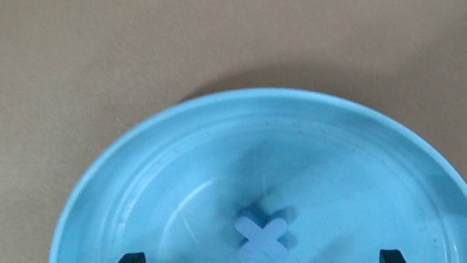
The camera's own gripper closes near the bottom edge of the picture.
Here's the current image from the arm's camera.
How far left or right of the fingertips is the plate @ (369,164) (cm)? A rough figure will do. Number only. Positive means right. +5
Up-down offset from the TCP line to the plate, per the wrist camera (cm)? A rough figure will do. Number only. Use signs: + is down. -4
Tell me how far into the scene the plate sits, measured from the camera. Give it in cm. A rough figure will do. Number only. 17
